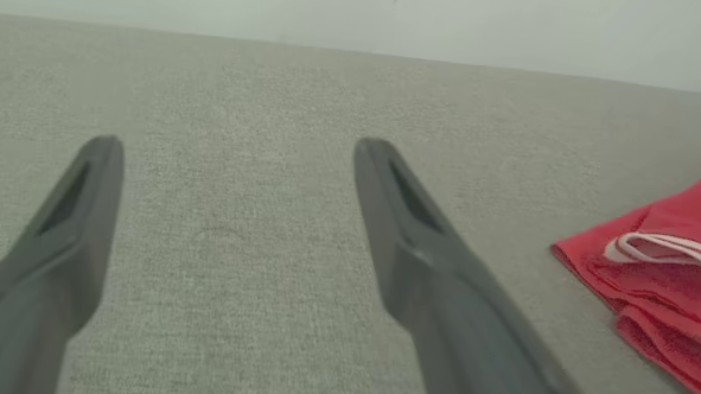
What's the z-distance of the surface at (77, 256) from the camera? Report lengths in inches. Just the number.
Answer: 3
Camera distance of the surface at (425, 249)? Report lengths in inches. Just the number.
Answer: 3
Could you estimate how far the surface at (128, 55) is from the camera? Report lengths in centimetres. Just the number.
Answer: 37
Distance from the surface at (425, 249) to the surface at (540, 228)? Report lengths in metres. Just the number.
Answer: 0.24
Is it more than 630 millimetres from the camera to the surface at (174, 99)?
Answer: no
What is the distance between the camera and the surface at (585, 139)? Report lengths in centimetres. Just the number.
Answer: 41
